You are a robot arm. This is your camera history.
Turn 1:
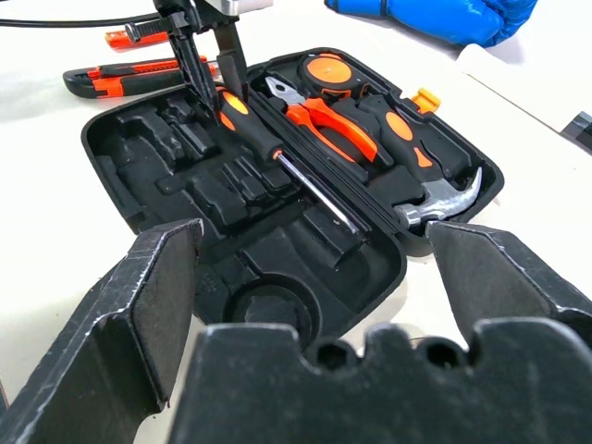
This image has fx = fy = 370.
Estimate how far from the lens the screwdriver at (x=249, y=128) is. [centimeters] ~29.2 centimeters.
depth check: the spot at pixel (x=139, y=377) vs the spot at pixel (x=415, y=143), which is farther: The spot at pixel (x=415, y=143).
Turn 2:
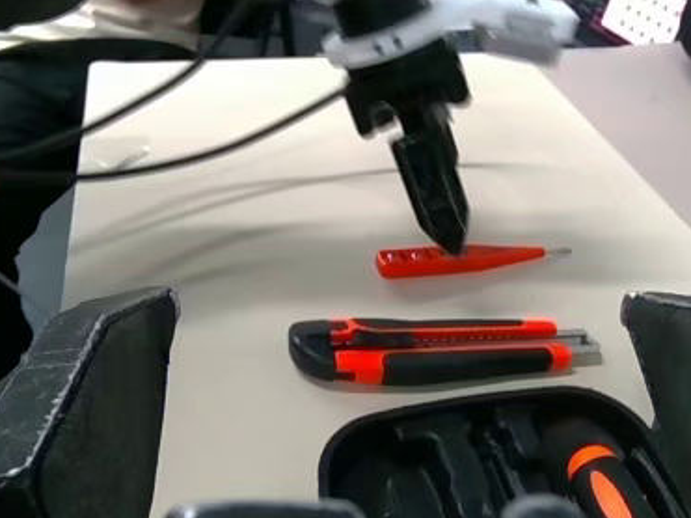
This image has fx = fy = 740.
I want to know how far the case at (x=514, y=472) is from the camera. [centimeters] ~29.5 centimeters.
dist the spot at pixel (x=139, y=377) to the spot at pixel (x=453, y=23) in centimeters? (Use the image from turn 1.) ~53.9 centimeters.
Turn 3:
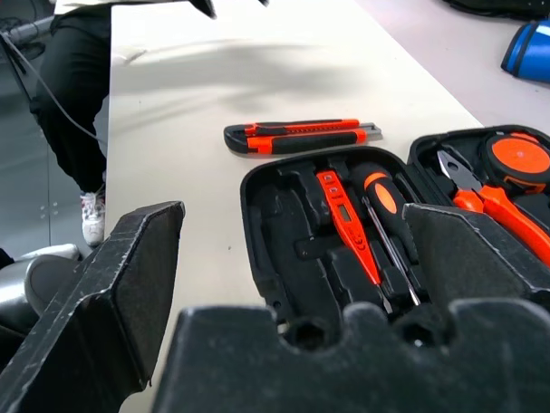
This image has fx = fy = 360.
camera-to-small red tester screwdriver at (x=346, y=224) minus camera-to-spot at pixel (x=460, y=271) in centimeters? ~19.0 centimeters.
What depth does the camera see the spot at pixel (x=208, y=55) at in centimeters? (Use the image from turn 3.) ~47.3 centimeters.
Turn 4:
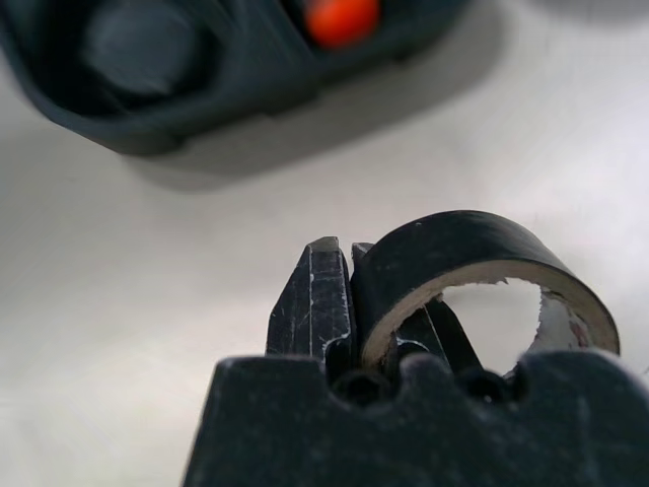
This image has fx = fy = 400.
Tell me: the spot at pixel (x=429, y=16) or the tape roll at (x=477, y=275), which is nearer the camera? The tape roll at (x=477, y=275).
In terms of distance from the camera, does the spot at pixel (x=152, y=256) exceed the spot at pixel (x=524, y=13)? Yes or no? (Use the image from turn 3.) No.
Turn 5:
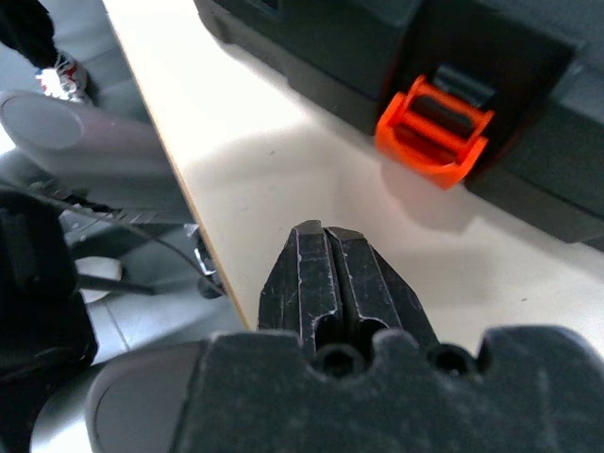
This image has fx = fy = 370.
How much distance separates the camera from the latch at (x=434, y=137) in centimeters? ~10.8 centimeters.
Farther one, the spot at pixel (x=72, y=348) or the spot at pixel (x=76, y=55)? The spot at pixel (x=76, y=55).
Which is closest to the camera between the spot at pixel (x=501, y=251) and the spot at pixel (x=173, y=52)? The spot at pixel (x=501, y=251).
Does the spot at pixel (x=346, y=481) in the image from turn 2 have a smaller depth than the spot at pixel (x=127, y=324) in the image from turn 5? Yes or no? Yes.
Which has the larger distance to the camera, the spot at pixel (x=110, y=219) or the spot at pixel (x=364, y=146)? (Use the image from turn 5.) The spot at pixel (x=110, y=219).
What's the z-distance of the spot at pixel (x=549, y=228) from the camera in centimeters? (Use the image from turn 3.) ~25.9 centimeters.
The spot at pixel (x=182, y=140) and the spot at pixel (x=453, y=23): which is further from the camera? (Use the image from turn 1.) The spot at pixel (x=453, y=23).
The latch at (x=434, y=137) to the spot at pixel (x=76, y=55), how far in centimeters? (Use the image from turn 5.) ~126.5 centimeters.
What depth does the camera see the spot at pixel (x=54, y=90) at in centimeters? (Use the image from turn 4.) ~11.0 centimeters.
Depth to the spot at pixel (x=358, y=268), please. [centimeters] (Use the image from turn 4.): ~7.8 centimeters.
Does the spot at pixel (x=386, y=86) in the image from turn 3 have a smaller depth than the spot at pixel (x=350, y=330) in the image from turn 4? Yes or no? No.
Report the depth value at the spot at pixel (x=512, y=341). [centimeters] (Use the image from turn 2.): ~36.9 centimeters.
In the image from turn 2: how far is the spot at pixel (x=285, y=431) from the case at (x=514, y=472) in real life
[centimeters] ~10.1 centimeters.
